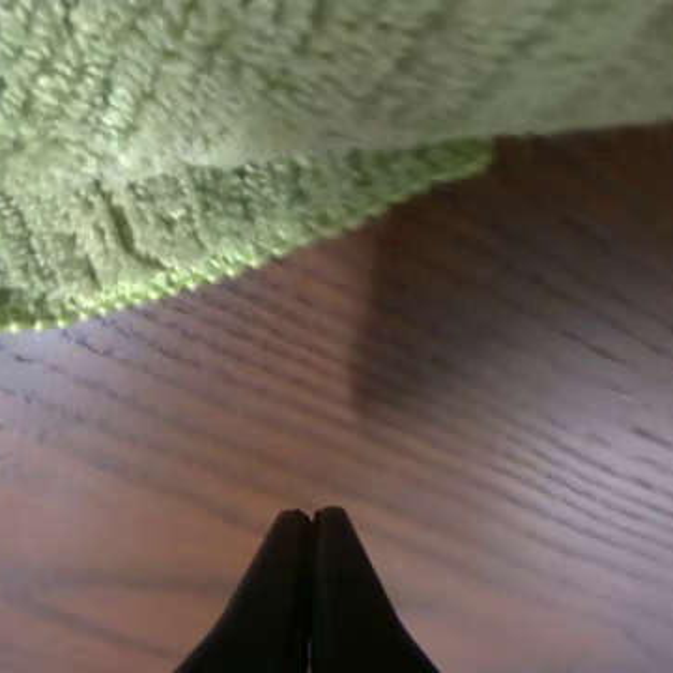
Where's the fuzzy green fabric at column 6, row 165 relative to the claw, left or right? Format: JSON
=> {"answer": "left"}
In the gripper's camera frame: up or down to point at the fuzzy green fabric? Format: JSON
=> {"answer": "up"}
